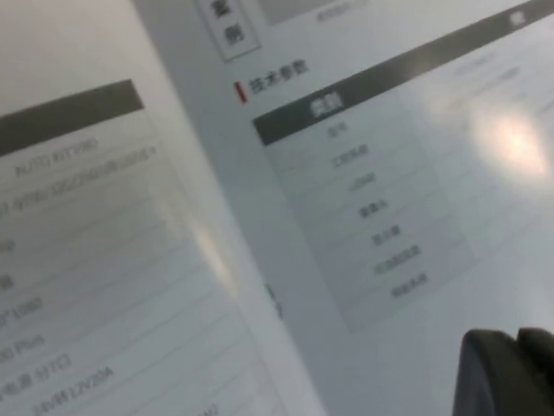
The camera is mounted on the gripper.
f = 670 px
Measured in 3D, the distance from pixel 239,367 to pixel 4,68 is 9 cm.
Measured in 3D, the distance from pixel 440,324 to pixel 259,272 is 6 cm.
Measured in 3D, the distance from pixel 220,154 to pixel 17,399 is 8 cm.
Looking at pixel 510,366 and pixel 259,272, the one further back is pixel 259,272.
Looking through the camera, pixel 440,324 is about 21 cm away.
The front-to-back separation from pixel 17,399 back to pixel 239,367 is 3 cm.
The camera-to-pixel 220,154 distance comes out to 18 cm.
